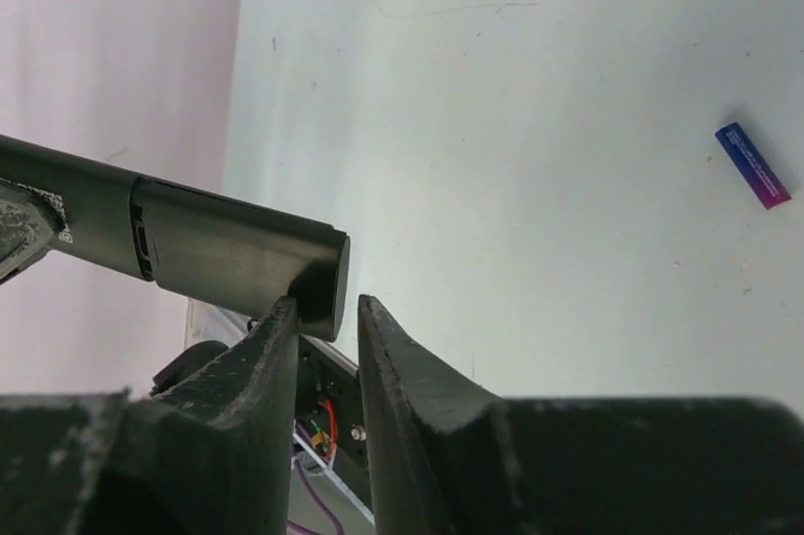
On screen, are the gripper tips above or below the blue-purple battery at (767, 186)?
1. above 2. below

2.

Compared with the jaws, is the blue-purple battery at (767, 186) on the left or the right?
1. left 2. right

2.

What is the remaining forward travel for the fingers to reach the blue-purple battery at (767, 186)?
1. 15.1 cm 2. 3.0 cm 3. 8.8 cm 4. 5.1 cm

3.

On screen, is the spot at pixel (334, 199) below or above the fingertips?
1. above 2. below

1.

